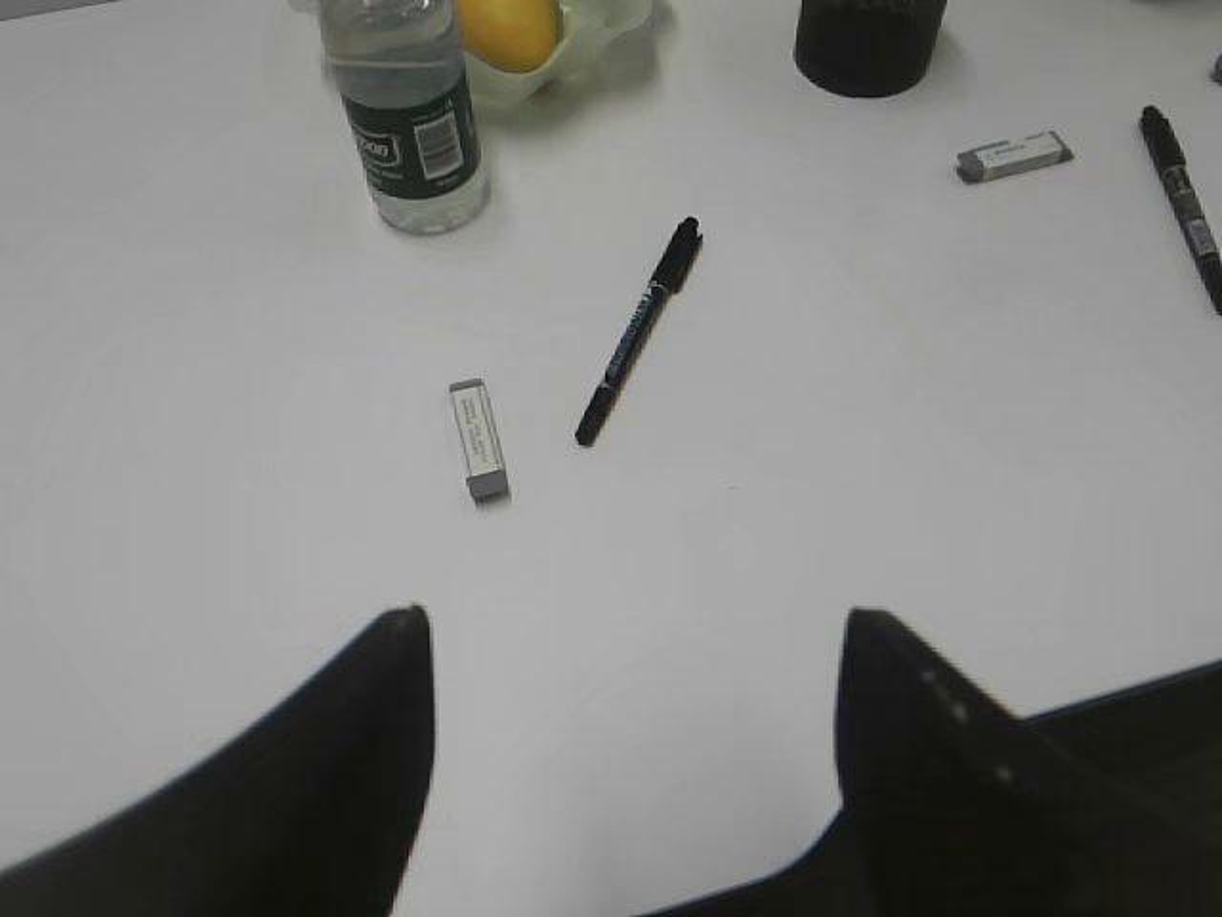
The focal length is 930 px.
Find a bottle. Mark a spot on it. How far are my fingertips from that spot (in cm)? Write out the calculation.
Where the fingertips would meet: pixel (637, 683), depth ~ 12.0 cm
Bottle: pixel (396, 62), depth ~ 38.9 cm
Ahead = object depth - fingertip depth = 38.9 - 12.0 = 26.9 cm
Right of the fingertips ~ -9.4 cm
Down from the fingertips ~ -18.4 cm
Total distance = sqrt(ahead**2 + right**2 + down**2) = sqrt(26.9**2 + (-9.4)**2 + (-18.4)**2) = 33.9 cm
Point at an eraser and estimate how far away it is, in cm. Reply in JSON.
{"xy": [468, 396], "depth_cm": 39.3}
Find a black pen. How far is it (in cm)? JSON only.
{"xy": [673, 268], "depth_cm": 43.2}
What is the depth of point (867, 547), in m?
0.359
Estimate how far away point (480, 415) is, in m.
0.386
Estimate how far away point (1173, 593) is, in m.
0.347
